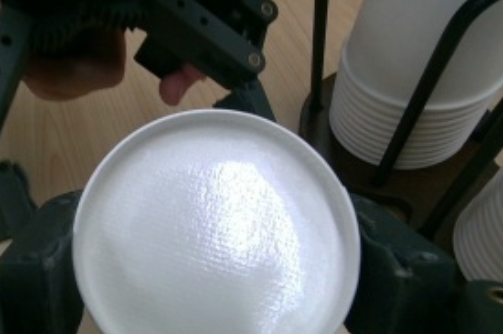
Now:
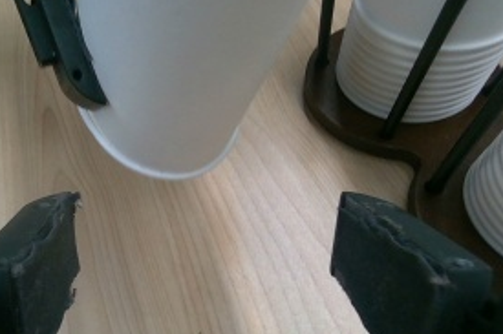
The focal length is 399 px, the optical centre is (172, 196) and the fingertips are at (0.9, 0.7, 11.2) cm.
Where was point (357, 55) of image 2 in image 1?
[348, 107]
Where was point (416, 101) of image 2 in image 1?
[405, 151]
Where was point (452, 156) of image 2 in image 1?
[443, 204]
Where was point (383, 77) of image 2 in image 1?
[372, 129]
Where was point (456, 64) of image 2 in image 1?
[440, 121]
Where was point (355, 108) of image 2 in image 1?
[349, 155]
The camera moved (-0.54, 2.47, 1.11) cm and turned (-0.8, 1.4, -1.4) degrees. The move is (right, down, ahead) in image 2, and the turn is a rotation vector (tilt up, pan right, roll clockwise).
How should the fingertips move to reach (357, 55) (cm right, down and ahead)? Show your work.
In image 1: (348, 107)
Lens distortion: small
Without the rotation = (348, 107) rotated by (0.8, -1.4, 1.4) degrees = (339, 106)
Shift in y = 106 − 55 = 51 px
Pixels from centre = 106 − 196 = -90 px
Depth = (focal length × move down − pixels from centre × move ahead) / shift = (399 × 2.47 − (-90) × 1.11) / 51 = (985.53 − (-99.9)) / 51 = 1085.43 / 51 = 21.3 cm
Right of the camera = (x − centre x) × depth / focal length = (357 − 172) × 21.3 / 399 = 9.9 cm
Down from the camera = (y − centre y) × depth / focal length = (55 − 196) × 21.3 / 399 = -7.5 cm
Offset = (right, down, depth) − fingertips = (9.9, -7.5, 21.3) − (0.9, 0.7, 11.2) = (9.0, -8.2, 10.1) cm
Between the fingers? no
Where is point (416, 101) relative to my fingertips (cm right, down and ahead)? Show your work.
In image 1: (405, 151)
Lens distortion: small
Without the rotation = (405, 151) rotated by (0.8, -1.4, 1.4) degrees = (394, 152)
Shift in y = 152 − 101 = 51 px
Pixels from centre = 152 − 196 = -44 px
Depth = (focal length × move down − pixels from centre × move ahead) / shift = (399 × 2.47 − (-44) × 1.11) / 51 = (985.53 − (-48.84)) / 51 = 1034.37 / 51 = 20.3 cm
Right of the camera = (x − centre x) × depth / focal length = (416 − 172) × 20.3 / 399 = 12.4 cm
Down from the camera = (y − centre y) × depth / focal length = (101 − 196) × 20.3 / 399 = -4.8 cm
Offset = (right, down, depth) − fingertips = (12.4, -4.8, 20.3) − (0.9, 0.7, 11.2) = (11.5, -5.5, 9.1) cm
Between the fingers? no
